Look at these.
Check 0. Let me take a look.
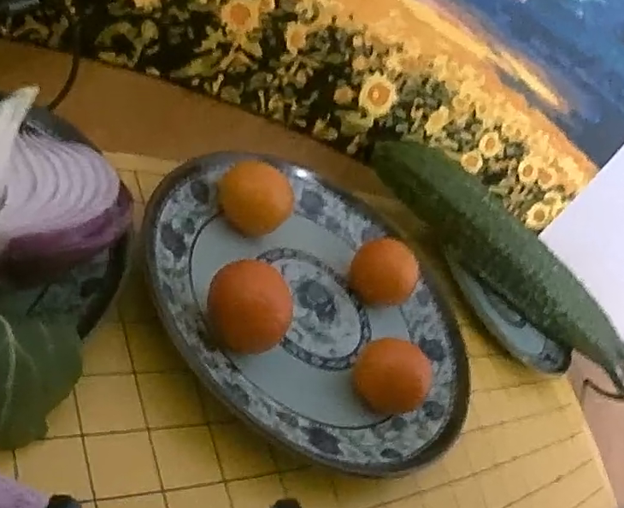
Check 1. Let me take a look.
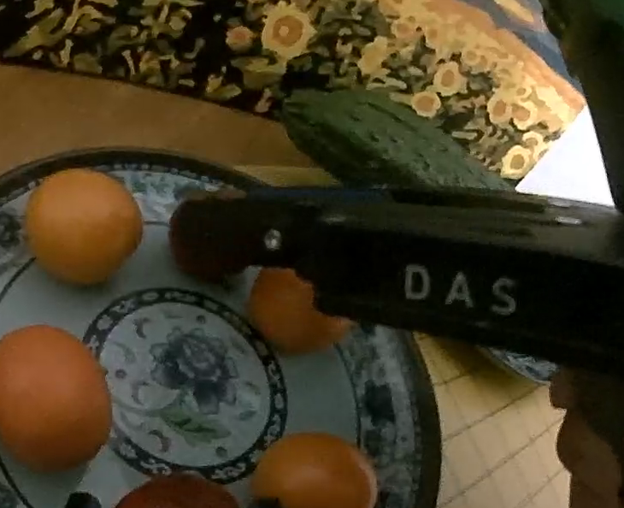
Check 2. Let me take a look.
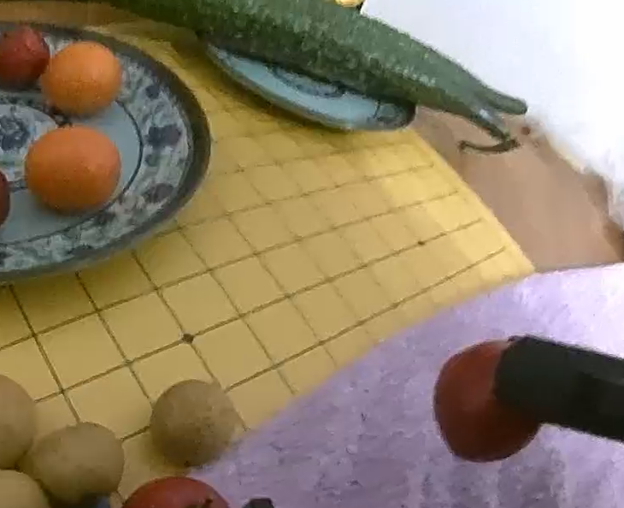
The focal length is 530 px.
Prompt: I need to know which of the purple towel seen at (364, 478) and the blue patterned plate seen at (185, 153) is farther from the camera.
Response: the blue patterned plate

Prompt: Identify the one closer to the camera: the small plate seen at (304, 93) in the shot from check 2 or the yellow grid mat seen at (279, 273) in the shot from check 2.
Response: the yellow grid mat

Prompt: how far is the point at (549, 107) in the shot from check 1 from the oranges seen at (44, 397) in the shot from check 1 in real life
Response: 14.3in

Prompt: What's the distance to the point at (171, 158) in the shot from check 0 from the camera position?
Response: 11.2in

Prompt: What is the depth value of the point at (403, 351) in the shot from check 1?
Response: 7.7in

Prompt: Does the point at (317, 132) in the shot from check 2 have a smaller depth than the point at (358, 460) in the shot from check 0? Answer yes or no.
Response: no

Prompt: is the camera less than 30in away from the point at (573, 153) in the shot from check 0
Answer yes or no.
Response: yes

